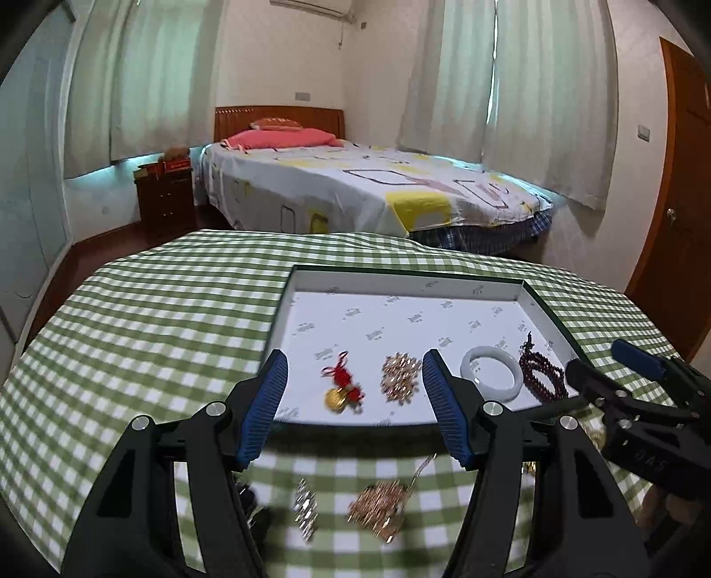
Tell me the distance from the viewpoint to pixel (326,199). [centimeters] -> 67.5 cm
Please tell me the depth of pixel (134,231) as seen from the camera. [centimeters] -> 171.5 cm
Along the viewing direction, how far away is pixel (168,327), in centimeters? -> 25.6 cm
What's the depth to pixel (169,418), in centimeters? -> 16.8 cm
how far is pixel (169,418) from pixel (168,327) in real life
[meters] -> 0.123 m
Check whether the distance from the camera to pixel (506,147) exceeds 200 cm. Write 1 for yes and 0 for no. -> 0
